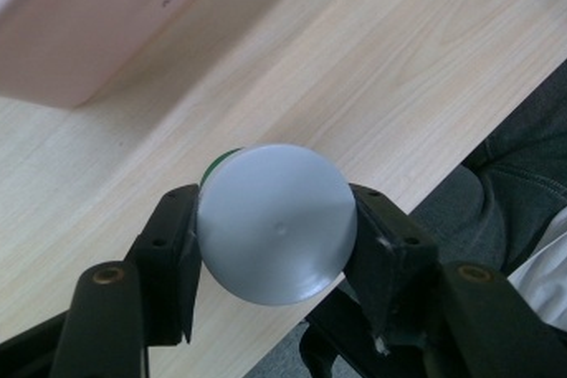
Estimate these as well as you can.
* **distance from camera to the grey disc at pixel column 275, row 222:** 8 centimetres
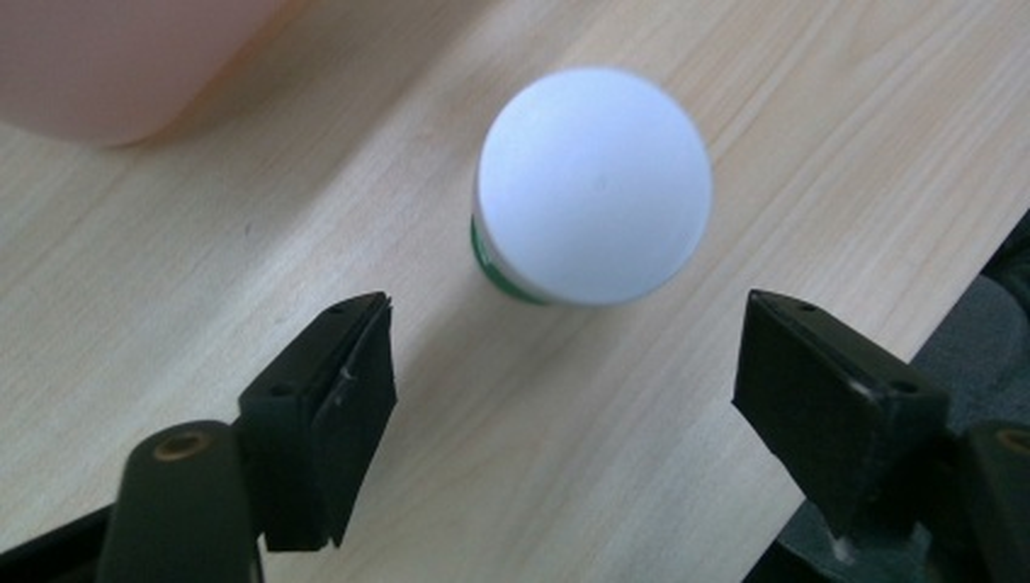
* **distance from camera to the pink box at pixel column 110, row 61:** 10 centimetres
